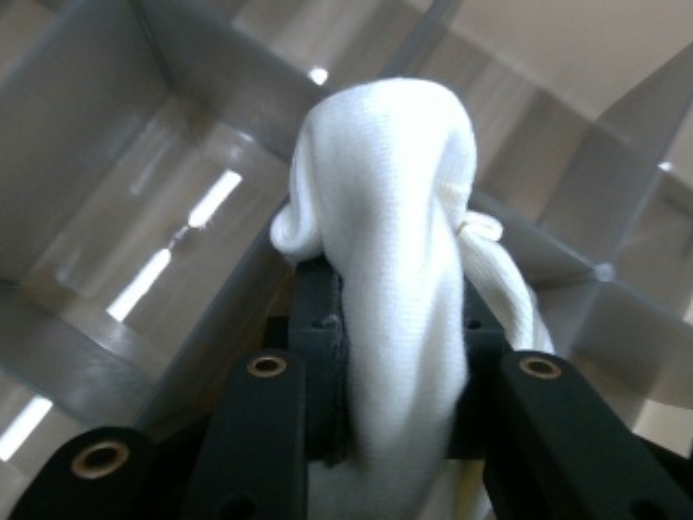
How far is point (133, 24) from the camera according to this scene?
0.365 ft

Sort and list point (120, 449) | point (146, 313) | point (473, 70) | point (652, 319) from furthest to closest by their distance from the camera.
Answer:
point (473, 70), point (146, 313), point (652, 319), point (120, 449)

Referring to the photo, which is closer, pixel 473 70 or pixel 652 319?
pixel 652 319

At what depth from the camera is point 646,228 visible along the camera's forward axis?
0.153m

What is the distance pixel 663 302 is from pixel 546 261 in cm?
8.4

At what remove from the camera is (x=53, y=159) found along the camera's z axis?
0.373 ft

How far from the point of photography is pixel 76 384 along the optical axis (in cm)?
9.2

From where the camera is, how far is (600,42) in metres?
0.134

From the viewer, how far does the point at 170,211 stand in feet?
0.445

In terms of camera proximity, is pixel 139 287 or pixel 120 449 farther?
pixel 139 287

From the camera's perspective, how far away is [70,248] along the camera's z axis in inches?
5.15

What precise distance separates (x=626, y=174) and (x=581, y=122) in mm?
55

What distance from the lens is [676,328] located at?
9.6 cm

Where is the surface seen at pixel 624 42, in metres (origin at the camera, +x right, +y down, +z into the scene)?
(0.076, -0.060, 0.130)

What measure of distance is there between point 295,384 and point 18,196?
0.090m

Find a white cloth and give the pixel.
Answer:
(395, 269)

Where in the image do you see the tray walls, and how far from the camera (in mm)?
[232, 87], 118 mm

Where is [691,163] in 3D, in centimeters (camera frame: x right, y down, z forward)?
(10.9, -3.0, 15.0)

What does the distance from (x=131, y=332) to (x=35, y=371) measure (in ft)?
0.148
